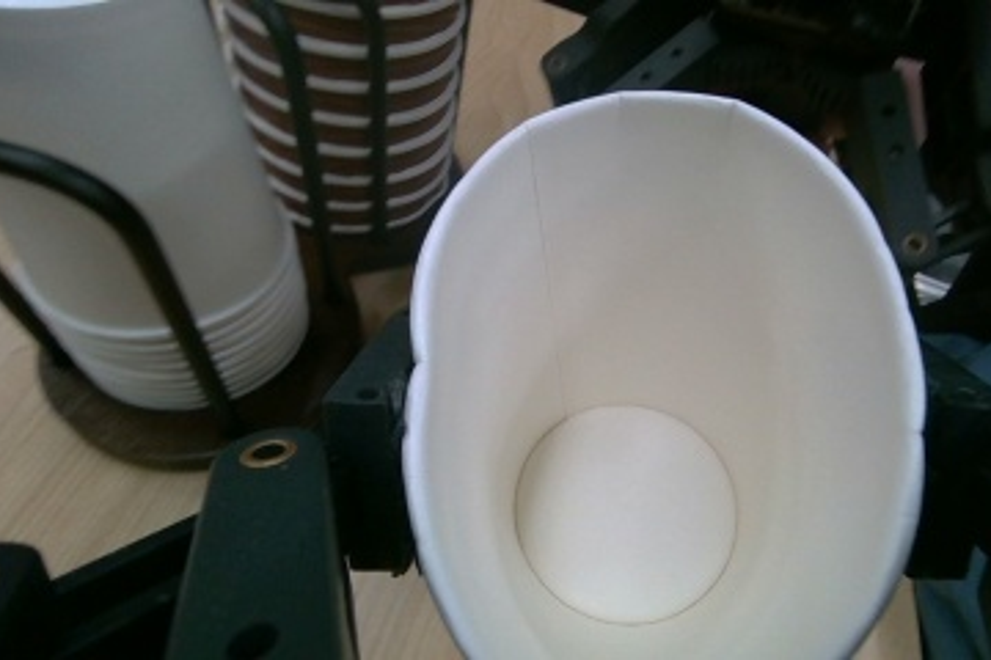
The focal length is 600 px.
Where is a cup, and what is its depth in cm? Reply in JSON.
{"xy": [664, 342], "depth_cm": 11.9}
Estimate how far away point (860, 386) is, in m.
0.079
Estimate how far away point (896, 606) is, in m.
0.231
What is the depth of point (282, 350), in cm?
21.2
